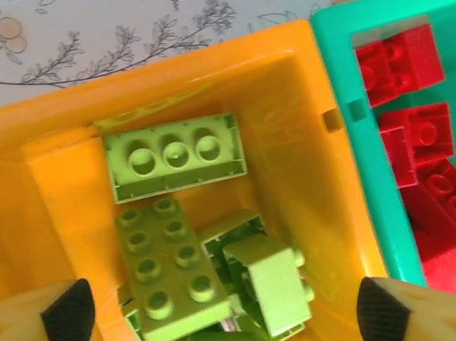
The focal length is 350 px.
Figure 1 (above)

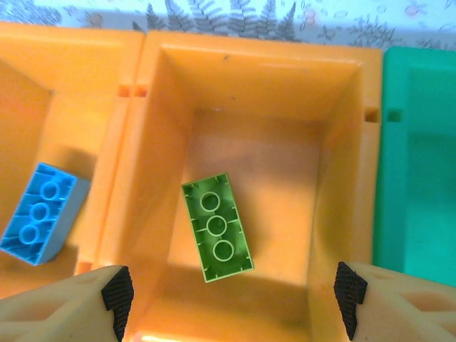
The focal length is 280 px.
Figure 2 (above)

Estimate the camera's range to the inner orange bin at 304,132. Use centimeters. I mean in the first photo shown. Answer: 12.1 cm.
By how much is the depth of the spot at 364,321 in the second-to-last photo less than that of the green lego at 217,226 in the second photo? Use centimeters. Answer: 8.4 cm.
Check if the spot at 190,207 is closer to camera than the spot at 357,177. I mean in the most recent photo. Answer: No.
